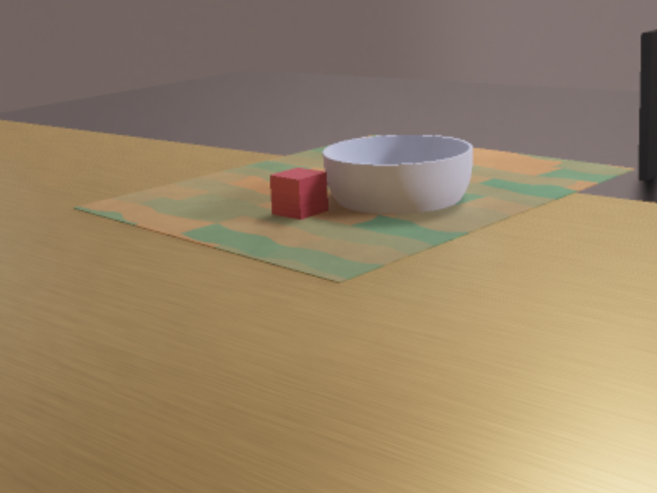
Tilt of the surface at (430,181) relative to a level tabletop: 84°
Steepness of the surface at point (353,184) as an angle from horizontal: 82°
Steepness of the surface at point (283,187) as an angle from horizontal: 90°
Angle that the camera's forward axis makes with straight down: 73°
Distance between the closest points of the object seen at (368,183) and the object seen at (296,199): 5 mm
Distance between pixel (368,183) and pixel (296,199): 53 mm
